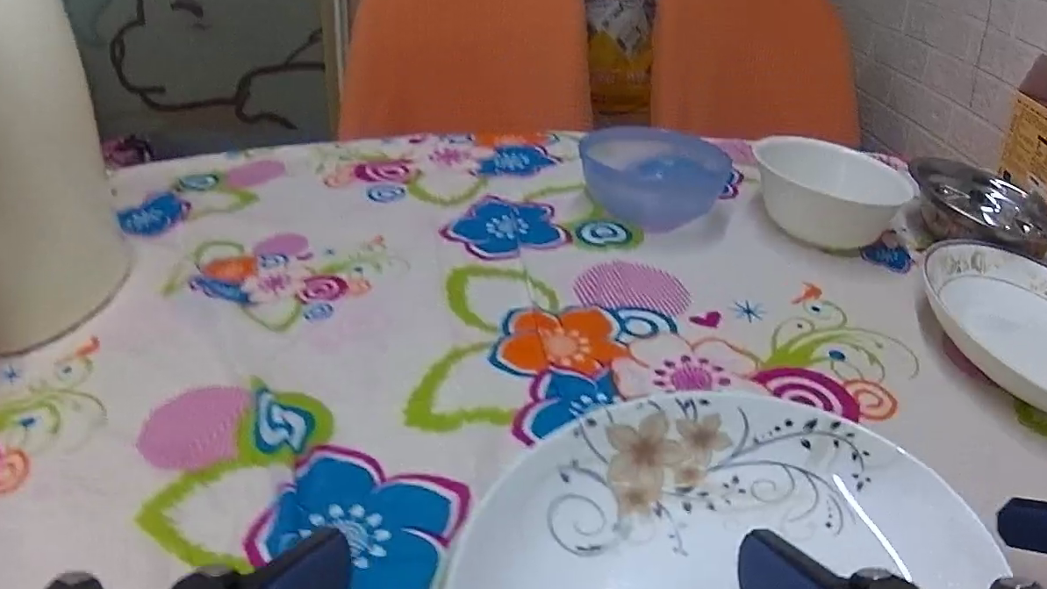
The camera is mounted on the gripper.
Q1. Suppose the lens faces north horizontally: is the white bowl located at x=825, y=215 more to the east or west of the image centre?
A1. east

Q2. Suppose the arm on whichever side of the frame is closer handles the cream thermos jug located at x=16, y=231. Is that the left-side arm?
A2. yes

